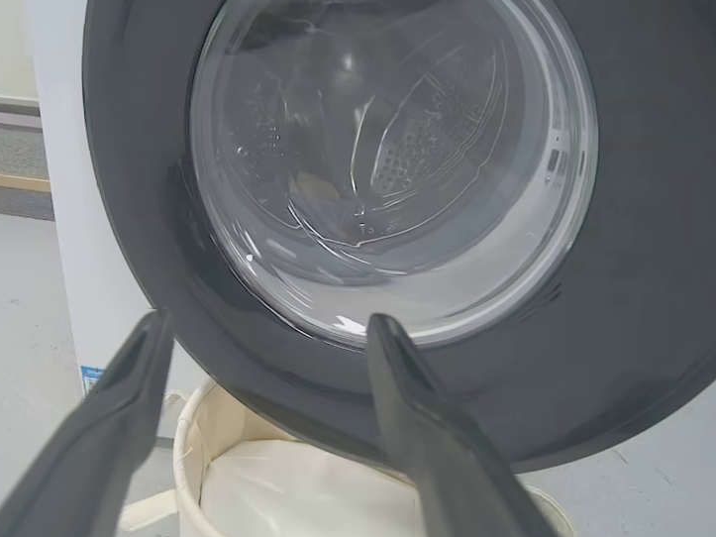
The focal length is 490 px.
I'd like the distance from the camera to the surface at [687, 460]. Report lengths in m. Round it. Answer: Roughly 0.84 m.
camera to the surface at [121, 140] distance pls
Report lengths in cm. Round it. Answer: It's roughly 37 cm from the lens.
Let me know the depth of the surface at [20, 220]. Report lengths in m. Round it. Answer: About 1.05 m from the camera.
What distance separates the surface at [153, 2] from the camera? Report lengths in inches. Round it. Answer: Estimated at 13 in.
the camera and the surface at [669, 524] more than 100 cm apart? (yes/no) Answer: No
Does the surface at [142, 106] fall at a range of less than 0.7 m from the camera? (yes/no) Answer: Yes
